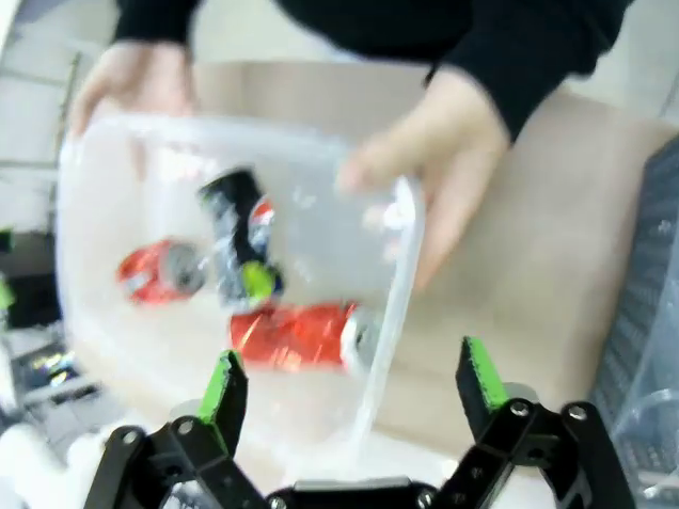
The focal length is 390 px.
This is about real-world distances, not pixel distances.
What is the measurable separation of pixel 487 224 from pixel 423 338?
0.130m

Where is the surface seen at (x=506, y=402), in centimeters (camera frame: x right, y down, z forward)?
(4.8, 4.2, 9.8)

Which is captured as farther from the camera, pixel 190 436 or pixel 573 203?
pixel 573 203

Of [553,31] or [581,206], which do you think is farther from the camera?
[581,206]

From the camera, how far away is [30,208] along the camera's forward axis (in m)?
2.302

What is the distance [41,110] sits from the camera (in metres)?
2.201

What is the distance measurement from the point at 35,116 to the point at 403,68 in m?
3.129

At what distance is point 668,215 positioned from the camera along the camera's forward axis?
19.6 centimetres

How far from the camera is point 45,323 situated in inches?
58.31

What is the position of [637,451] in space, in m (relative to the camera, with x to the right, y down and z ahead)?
(0.291, 0.191, 0.258)

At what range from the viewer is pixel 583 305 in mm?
313

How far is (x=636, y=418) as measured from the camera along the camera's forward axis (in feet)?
0.936

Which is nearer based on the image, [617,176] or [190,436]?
[190,436]

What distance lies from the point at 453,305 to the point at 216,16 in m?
1.861

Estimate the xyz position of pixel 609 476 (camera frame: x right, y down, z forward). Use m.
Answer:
(0.061, 0.050, 0.062)

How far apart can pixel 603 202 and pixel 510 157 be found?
0.100 meters

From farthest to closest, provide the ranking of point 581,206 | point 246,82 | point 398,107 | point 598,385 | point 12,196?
point 12,196 → point 246,82 → point 398,107 → point 581,206 → point 598,385

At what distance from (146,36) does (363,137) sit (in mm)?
235

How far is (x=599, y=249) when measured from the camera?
304mm

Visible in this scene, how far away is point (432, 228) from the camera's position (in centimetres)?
20.1

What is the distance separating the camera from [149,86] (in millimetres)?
280

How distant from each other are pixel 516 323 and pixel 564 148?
174mm

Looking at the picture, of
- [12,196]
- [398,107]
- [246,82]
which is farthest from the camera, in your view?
[12,196]
